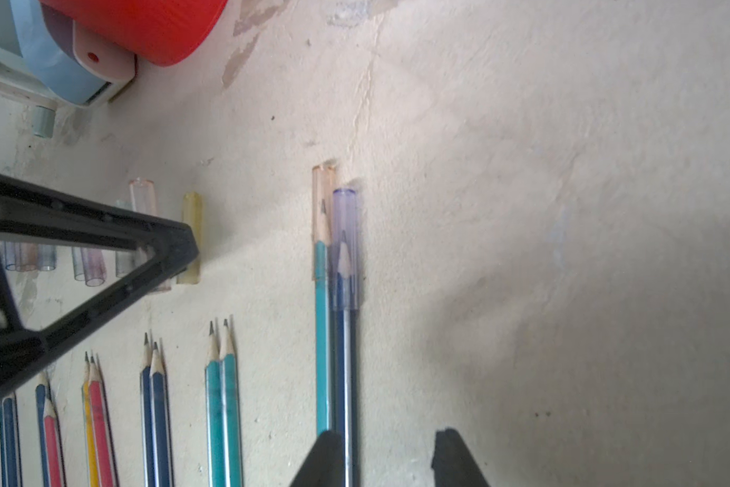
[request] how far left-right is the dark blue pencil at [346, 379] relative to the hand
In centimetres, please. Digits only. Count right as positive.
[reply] -1.8
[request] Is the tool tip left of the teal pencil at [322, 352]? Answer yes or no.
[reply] no
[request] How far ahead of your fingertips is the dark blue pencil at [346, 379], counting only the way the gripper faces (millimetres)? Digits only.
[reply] 46
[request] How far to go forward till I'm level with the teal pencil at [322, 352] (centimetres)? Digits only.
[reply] 5.3
